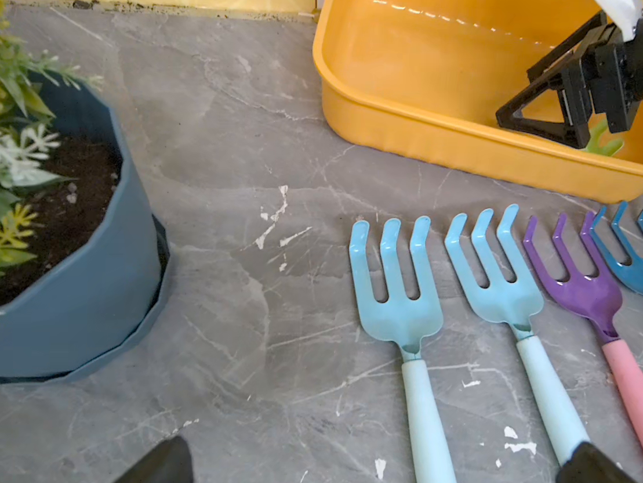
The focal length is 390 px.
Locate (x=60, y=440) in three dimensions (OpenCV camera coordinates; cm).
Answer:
(-15.0, 10.9, 24.8)

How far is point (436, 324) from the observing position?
28.3cm

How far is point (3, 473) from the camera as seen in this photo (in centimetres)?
23.9

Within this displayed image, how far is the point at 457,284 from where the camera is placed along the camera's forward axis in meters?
0.310

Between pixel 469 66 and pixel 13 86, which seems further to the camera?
pixel 469 66

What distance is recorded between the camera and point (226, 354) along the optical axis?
0.902 ft

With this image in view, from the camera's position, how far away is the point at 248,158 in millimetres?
354

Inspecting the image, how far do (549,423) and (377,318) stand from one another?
0.446ft

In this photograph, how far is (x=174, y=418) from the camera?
25.5cm

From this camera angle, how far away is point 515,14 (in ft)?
1.393

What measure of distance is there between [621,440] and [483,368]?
0.110 meters

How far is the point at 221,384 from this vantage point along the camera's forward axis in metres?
0.266

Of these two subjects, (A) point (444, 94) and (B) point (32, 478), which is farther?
(A) point (444, 94)

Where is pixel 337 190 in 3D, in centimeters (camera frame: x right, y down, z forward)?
(1.6, -4.3, 34.5)

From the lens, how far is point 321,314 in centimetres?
29.2

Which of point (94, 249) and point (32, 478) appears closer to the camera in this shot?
point (94, 249)

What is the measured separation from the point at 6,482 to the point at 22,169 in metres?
0.202

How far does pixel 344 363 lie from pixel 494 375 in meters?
0.113

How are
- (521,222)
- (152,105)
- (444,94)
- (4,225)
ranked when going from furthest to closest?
(444,94)
(152,105)
(521,222)
(4,225)

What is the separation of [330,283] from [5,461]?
212mm

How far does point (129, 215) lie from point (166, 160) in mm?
167

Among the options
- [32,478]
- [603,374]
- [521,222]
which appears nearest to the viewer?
[32,478]

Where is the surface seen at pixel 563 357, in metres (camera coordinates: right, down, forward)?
(0.192, 0.086, 0.286)
